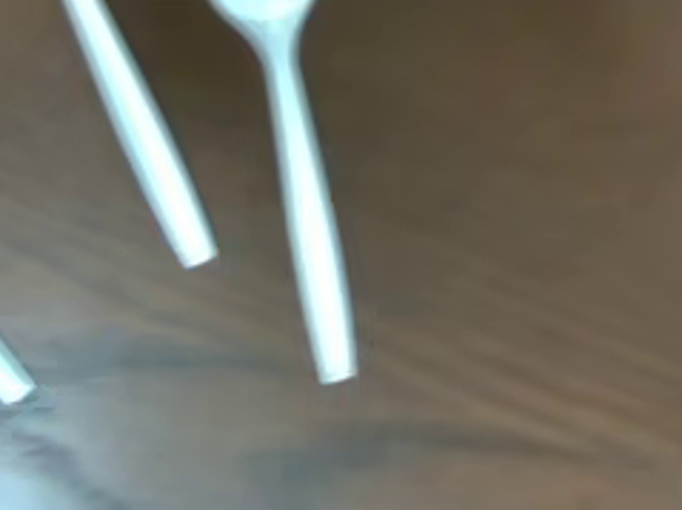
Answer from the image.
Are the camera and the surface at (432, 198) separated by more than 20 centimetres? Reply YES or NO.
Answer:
YES
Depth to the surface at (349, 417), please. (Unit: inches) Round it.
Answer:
12 inches
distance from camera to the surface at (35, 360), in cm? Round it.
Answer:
27 centimetres
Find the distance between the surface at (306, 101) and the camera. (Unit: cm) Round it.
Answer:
28 centimetres
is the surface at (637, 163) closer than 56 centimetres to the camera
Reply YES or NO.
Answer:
YES
